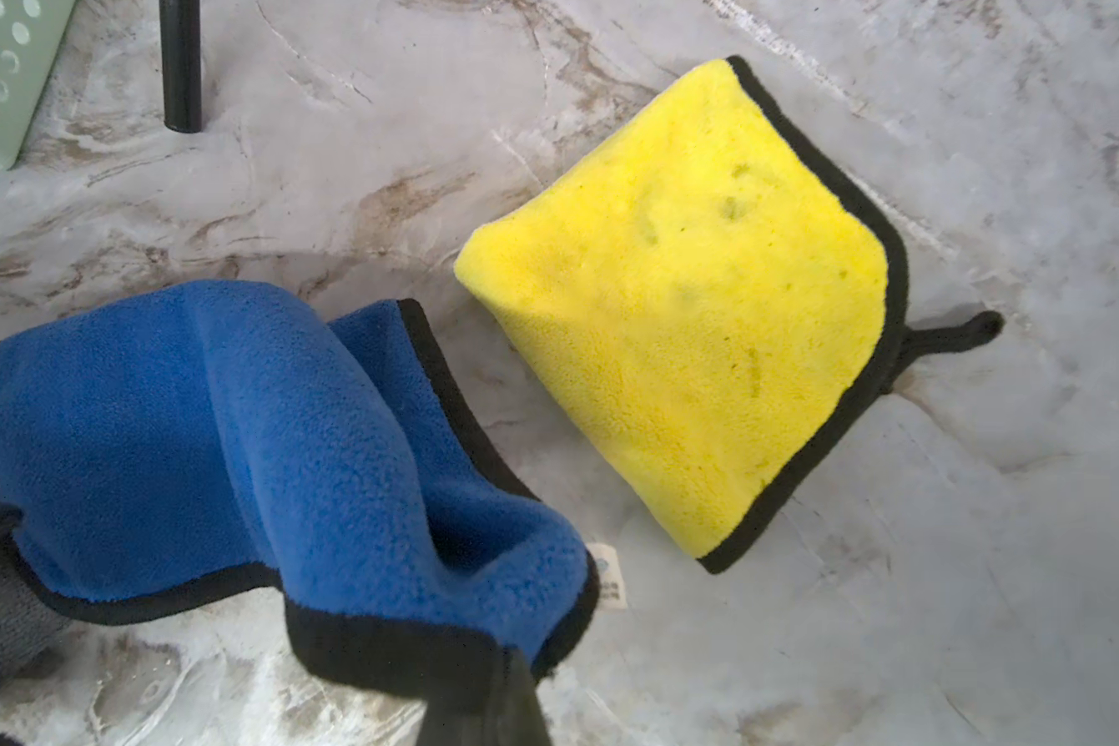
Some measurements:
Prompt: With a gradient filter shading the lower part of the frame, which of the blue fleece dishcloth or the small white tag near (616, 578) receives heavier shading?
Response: The small white tag.

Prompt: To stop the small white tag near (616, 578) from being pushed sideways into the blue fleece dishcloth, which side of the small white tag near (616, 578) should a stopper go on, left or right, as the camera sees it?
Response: Left.

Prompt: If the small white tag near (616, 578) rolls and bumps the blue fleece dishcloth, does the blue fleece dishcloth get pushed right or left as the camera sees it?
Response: Left.

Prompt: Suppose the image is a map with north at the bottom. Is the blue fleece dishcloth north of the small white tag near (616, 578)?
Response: No.

